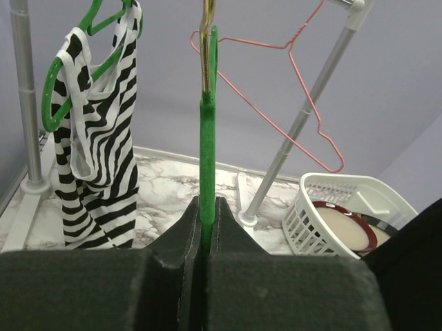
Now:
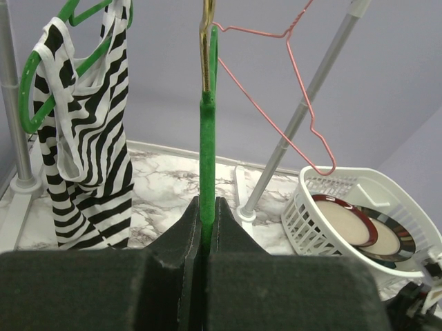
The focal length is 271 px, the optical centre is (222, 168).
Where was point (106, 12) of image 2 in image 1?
[118, 23]
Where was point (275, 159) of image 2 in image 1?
[276, 165]
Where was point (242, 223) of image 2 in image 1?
[243, 227]
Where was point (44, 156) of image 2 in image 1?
[58, 155]
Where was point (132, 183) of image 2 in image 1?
[137, 187]
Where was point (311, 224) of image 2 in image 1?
[311, 229]
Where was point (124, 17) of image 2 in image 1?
[135, 28]
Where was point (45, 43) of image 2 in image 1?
[67, 50]
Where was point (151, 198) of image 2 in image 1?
[155, 201]
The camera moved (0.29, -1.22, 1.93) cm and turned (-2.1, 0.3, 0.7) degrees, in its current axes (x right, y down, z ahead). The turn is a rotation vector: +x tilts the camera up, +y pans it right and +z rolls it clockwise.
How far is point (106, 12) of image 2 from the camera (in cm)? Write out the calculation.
In image 1: (118, 23)
Lens distortion: small
Corrected for the turn = (118, 23) rotated by (2.1, -0.3, -0.7) degrees = (112, 11)
Parallax in x = 112 - 106 = 6 px, too small to triangulate
Estimated depth ≈ 43.9 cm
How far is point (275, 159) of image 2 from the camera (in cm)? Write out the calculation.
In image 1: (276, 165)
Lens distortion: small
Corrected for the turn = (276, 165) rotated by (2.1, -0.3, -0.7) degrees = (274, 154)
Parallax in y = 154 - 159 = -5 px, too small to triangulate
Estimated depth ≈ 58.7 cm
